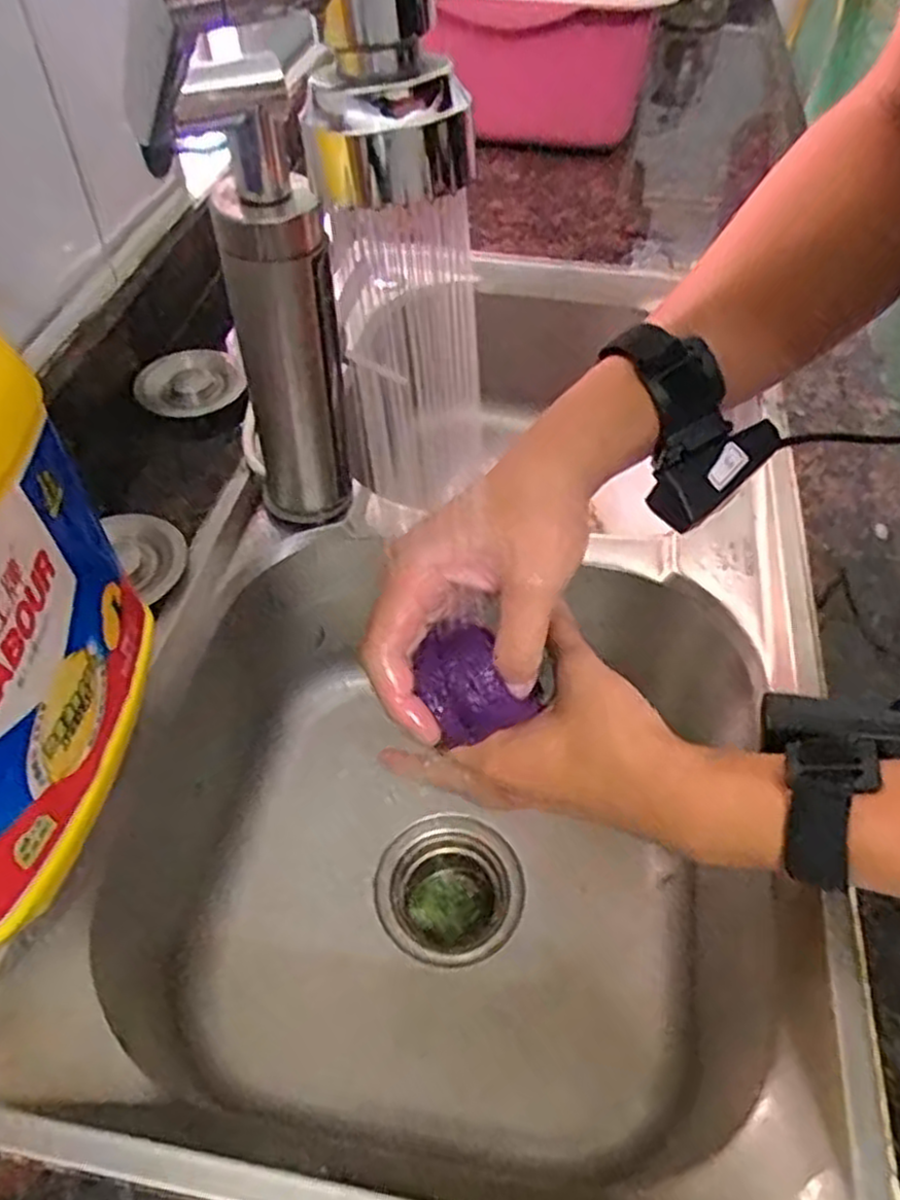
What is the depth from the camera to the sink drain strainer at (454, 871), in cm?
60.0
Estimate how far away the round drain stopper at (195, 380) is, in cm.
63.2
